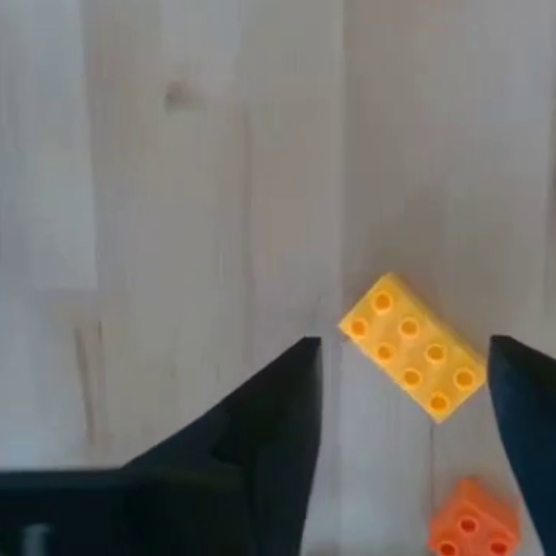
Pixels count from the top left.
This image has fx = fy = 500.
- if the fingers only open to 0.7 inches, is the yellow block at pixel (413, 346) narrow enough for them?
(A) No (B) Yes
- A
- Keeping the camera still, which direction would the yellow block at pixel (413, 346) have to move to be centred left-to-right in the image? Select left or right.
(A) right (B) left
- B
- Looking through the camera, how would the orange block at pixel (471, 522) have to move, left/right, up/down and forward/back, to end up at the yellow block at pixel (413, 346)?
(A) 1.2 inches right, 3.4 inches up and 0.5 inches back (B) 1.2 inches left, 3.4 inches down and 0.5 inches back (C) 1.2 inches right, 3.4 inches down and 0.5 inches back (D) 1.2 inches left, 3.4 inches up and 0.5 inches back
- D
